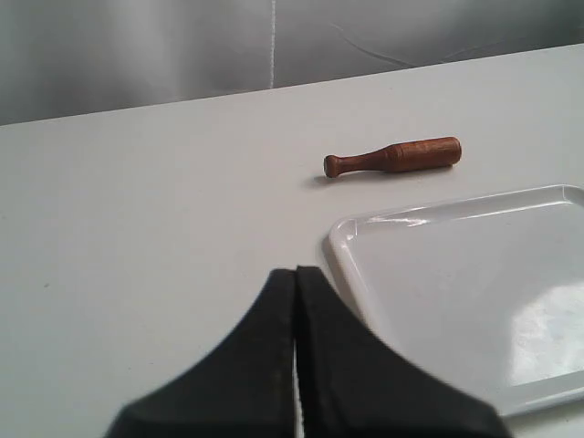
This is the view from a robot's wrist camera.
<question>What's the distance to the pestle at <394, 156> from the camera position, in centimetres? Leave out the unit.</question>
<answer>42.5</answer>
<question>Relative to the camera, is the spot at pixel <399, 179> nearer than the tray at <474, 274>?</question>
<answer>No</answer>
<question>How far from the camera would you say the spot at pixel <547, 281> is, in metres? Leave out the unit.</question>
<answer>0.337</answer>
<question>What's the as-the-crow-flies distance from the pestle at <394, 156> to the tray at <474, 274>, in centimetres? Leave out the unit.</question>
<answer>13.3</answer>
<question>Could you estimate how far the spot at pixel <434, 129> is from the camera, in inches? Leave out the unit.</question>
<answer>20.0</answer>
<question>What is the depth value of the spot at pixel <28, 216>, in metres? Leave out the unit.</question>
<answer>0.494</answer>
